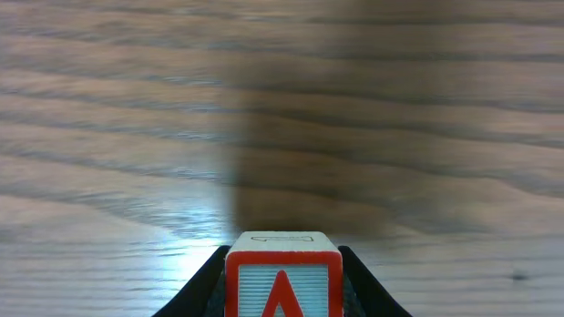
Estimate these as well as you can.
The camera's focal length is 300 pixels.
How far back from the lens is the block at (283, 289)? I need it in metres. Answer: 0.078 m or so.
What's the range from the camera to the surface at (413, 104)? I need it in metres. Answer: It's roughly 0.103 m from the lens.
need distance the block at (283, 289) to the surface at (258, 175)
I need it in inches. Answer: They're about 1.7 in apart.
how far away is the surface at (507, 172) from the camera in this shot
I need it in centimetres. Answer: I'd estimate 10.5 cm.
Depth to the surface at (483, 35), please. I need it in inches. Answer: Looks like 3.9 in.
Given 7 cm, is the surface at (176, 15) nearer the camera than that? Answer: no
